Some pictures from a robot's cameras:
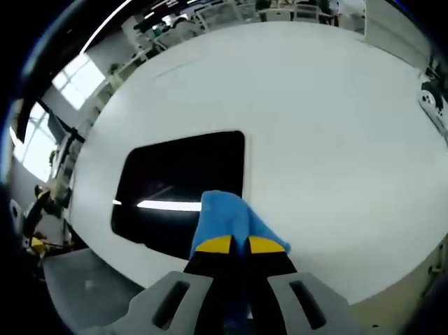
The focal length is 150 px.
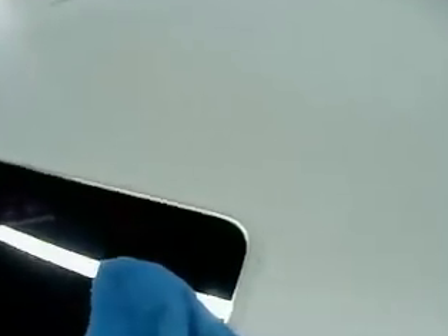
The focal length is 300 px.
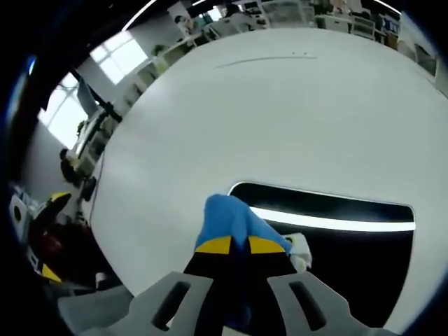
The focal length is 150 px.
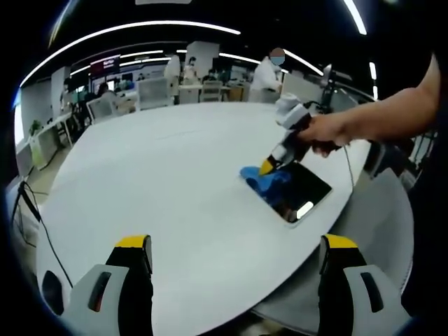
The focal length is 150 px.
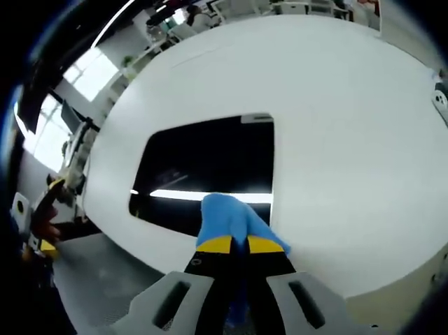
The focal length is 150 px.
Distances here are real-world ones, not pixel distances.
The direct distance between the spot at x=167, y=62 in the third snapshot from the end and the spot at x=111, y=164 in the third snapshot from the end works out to 398.2 centimeters.
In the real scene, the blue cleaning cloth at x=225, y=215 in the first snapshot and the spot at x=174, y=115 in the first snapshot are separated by 22.0 centimeters, point to point.
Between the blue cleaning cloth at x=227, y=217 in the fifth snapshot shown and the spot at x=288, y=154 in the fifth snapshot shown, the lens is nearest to the blue cleaning cloth at x=227, y=217 in the fifth snapshot shown.
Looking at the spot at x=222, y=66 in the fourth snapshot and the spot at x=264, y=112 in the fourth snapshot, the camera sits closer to the spot at x=264, y=112 in the fourth snapshot.
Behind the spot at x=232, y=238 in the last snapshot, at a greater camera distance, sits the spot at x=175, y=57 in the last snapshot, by 40.4 centimeters.
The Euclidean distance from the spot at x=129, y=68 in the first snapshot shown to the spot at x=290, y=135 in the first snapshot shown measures 474.1 centimeters.
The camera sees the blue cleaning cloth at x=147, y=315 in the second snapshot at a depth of 10.9 centimeters.
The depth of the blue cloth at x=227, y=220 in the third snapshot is 12.0 centimeters.
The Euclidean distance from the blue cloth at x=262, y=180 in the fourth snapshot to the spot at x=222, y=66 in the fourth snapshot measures 461.9 centimeters.
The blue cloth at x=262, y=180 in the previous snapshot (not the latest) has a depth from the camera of 34.7 centimeters.
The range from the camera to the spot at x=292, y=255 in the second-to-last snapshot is 21.3 centimeters.
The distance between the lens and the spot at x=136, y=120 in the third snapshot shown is 41.3 centimeters.
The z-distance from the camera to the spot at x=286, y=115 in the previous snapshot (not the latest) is 28.9 centimeters.
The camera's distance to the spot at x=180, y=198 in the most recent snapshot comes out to 17.6 centimeters.
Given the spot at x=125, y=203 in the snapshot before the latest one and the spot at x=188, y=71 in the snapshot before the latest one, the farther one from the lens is the spot at x=188, y=71 in the snapshot before the latest one.
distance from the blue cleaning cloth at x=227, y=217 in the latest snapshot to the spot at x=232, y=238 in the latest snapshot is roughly 2.1 centimeters
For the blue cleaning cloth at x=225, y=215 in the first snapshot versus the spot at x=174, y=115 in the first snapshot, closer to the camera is the blue cleaning cloth at x=225, y=215 in the first snapshot.
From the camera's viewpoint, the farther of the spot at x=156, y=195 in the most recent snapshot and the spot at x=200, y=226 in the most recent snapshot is the spot at x=156, y=195 in the most recent snapshot.
